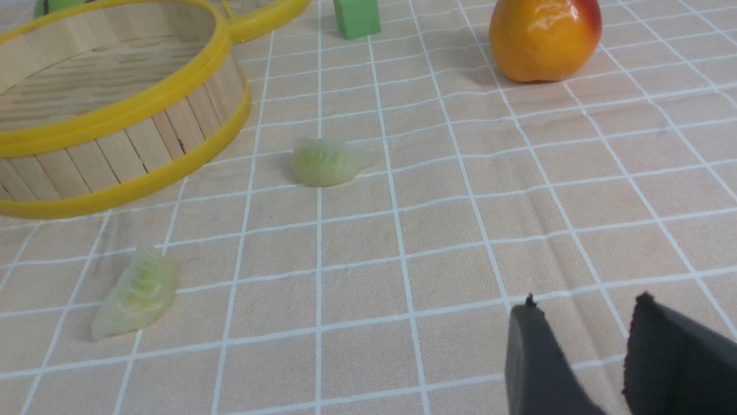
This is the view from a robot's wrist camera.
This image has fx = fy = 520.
- the pale green dumpling at <329, 162> span: 53 mm
- the pale green dumpling at <329, 162> physical width: 30 mm
